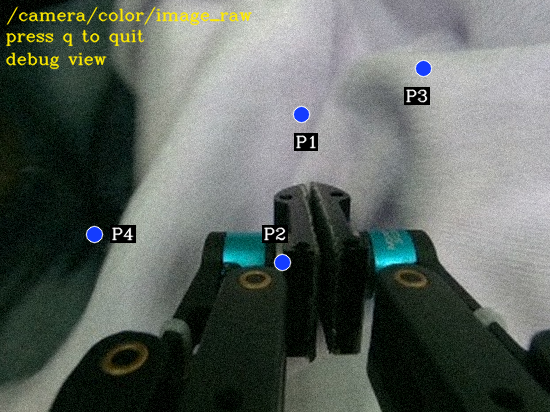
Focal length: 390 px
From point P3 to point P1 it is 5.4cm.
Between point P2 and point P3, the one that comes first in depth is point P2.
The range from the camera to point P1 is 17.4cm.
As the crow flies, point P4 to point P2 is 22.5cm.
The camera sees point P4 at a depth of 27.2cm.
